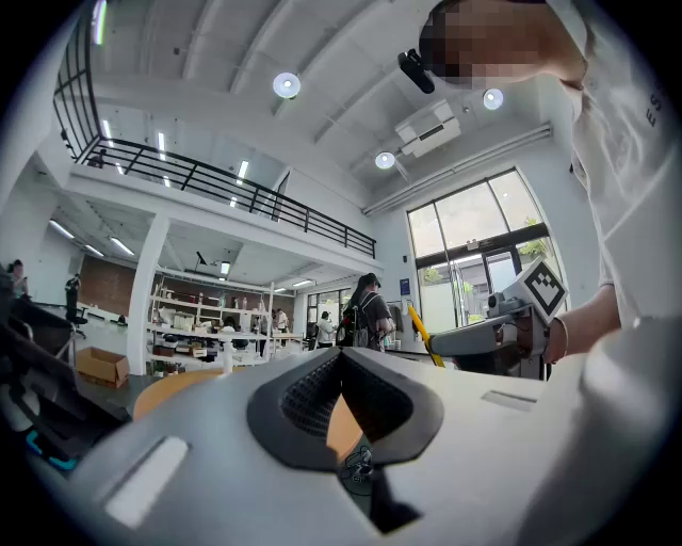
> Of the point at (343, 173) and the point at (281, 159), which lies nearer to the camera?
The closer one is the point at (281, 159).
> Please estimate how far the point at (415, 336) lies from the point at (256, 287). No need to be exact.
I get 3.8 m.
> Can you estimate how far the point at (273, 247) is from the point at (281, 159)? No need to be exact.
Roughly 2.6 m in a straight line.
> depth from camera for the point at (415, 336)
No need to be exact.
It's about 3.7 m away.
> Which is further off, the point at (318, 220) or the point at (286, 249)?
The point at (318, 220) sits farther back.
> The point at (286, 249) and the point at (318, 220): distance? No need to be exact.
The distance is about 1.3 m.
